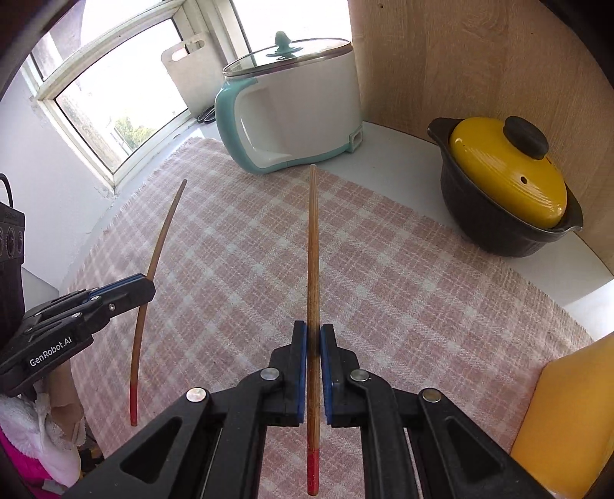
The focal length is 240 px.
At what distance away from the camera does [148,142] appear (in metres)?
0.43

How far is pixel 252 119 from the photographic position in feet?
0.66

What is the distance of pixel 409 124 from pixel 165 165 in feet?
1.49

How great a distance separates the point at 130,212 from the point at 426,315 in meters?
0.48

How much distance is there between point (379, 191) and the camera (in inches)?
9.34

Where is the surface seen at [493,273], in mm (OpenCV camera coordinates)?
(172, 6, 170)

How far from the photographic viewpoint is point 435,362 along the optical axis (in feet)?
0.50

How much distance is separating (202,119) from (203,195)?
0.31 metres

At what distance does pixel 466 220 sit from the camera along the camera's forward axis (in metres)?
0.18

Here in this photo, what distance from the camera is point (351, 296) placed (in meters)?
0.19

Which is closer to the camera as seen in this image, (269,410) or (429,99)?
(269,410)

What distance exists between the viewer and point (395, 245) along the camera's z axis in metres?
0.20

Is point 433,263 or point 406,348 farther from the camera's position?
point 433,263

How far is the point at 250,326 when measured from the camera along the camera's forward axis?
199 millimetres

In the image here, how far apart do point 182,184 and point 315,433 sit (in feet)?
1.21

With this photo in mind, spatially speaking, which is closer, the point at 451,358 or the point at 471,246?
the point at 451,358

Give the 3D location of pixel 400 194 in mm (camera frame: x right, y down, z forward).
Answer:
(98, -78, 231)
